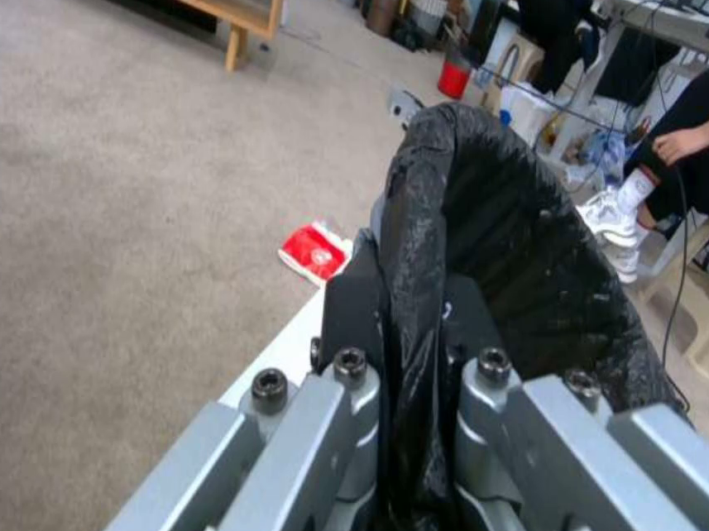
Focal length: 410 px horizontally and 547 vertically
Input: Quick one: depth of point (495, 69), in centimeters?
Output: About 306.4 centimeters.
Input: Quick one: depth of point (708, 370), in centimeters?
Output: About 128.1 centimeters.
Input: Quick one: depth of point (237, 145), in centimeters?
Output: About 120.3 centimeters.
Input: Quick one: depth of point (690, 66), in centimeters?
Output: About 200.1 centimeters.
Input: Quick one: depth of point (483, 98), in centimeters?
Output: About 291.6 centimeters.
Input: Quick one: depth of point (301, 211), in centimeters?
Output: About 108.7 centimeters.
